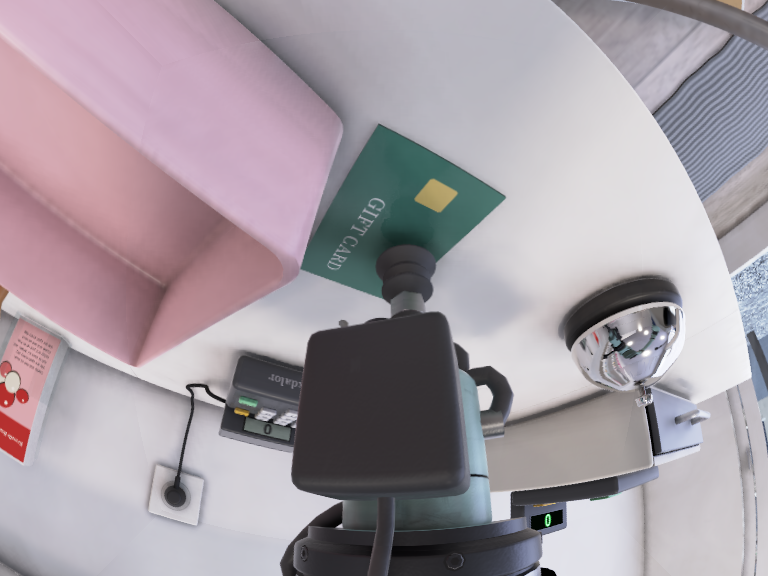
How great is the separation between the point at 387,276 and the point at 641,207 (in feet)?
0.374

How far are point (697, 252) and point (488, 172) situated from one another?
0.137 m

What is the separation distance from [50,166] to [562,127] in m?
0.225

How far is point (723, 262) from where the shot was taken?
0.403 ft

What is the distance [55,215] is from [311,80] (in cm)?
17.2

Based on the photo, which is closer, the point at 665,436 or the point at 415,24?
the point at 415,24

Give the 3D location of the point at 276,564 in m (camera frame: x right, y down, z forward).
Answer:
(-0.179, 0.461, 0.391)

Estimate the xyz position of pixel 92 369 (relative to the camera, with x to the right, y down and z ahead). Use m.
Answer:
(-0.499, 0.139, 0.394)

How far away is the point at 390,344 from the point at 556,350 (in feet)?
0.669

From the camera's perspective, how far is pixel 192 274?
131mm

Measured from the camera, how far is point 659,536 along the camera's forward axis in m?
0.778

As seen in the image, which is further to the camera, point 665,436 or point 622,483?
point 622,483

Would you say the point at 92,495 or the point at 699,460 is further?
the point at 699,460

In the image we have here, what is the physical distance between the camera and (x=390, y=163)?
0.106 metres

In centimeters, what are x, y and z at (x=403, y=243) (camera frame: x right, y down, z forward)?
(0.8, -1.9, 13.9)

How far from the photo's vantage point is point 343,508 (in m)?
0.072

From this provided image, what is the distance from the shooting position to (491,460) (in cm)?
40.5

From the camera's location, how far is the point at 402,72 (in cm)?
8.0

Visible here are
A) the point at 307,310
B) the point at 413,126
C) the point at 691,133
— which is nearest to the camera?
the point at 413,126

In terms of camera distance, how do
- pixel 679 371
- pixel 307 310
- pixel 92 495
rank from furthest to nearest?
1. pixel 92 495
2. pixel 679 371
3. pixel 307 310

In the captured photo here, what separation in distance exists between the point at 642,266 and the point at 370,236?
143 mm

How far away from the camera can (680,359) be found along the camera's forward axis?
9.35 inches

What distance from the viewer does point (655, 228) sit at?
0.376ft
